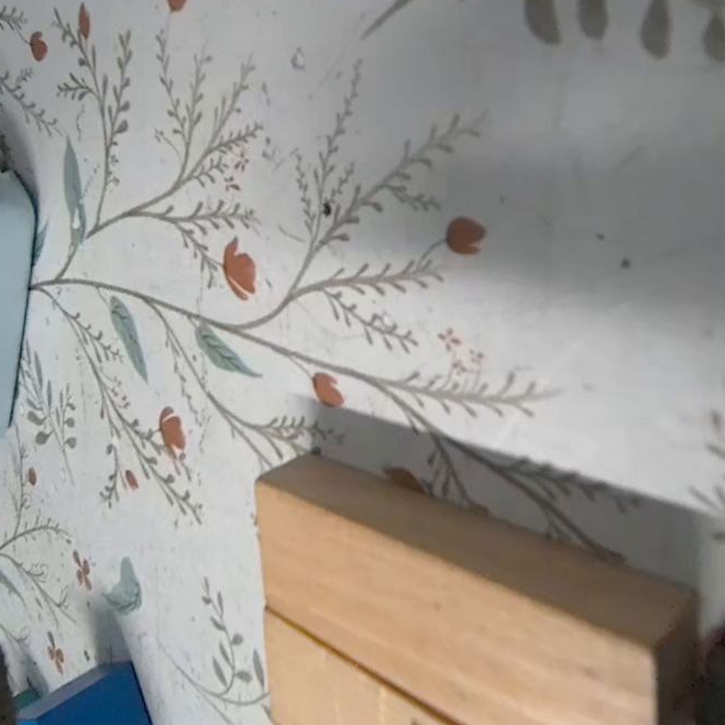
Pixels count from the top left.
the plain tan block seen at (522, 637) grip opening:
2.8 cm
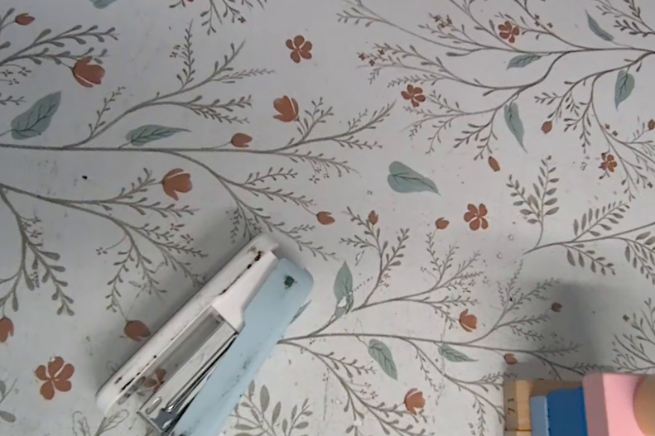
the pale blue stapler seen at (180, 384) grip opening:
4.4 cm
